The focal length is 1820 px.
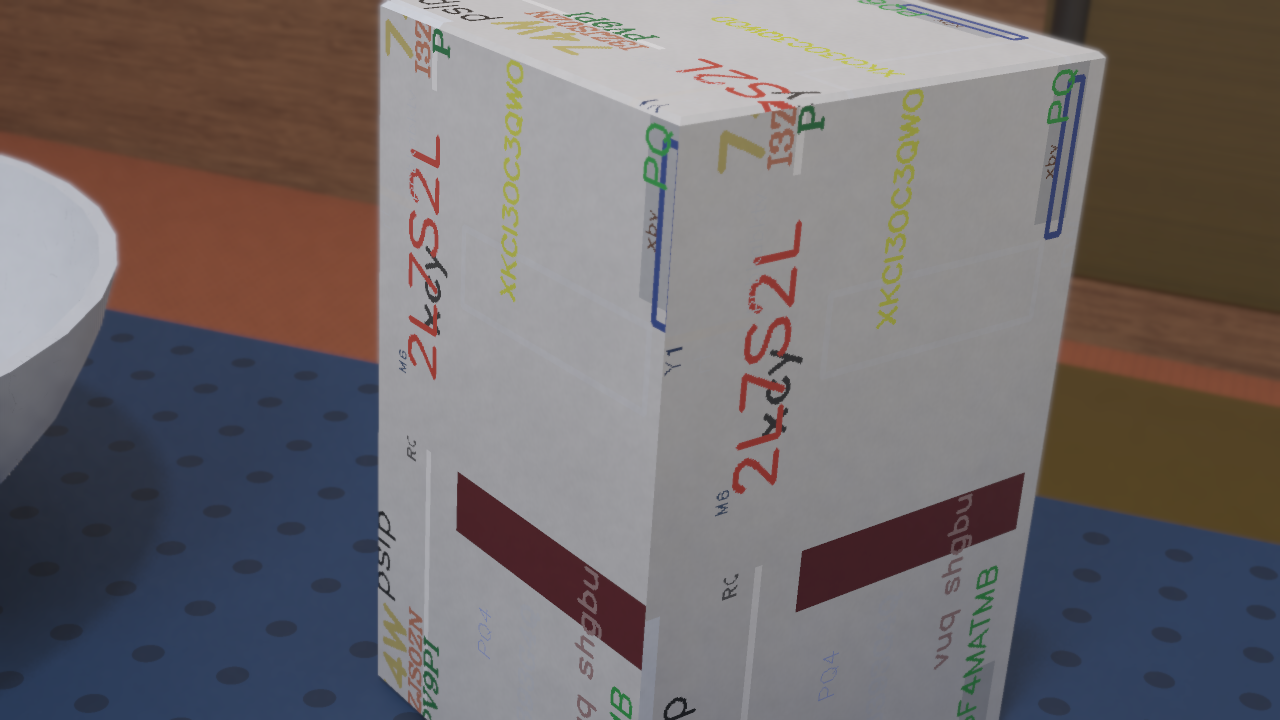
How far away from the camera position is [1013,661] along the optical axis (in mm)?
314

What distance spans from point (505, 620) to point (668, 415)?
0.178 feet

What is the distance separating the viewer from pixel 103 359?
0.408 metres

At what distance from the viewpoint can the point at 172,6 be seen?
327.2cm

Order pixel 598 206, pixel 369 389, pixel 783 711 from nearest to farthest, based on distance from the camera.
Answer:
pixel 598 206 < pixel 783 711 < pixel 369 389

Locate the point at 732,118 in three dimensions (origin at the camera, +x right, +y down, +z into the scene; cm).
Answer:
(1.1, -2.8, 21.1)

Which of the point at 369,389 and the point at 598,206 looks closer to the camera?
the point at 598,206

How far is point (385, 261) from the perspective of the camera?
26.7cm

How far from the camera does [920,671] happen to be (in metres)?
0.275

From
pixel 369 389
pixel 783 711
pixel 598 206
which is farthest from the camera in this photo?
pixel 369 389

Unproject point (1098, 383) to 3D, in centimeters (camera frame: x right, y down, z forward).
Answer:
(38.2, 2.0, 152.1)

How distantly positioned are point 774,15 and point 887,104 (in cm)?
3.9

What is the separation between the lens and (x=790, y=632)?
25.2cm

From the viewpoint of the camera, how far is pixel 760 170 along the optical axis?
0.713 feet

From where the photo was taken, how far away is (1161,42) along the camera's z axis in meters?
1.420

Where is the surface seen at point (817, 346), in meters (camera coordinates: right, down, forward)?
(0.023, -0.002, 0.235)

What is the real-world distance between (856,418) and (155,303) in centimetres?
263.9

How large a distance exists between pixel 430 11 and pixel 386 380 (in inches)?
2.27

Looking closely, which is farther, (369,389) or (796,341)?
(369,389)

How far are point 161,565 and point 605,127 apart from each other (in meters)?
0.150

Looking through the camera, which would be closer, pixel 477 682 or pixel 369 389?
pixel 477 682

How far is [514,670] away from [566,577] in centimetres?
2.4

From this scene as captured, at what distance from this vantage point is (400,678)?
0.954 feet
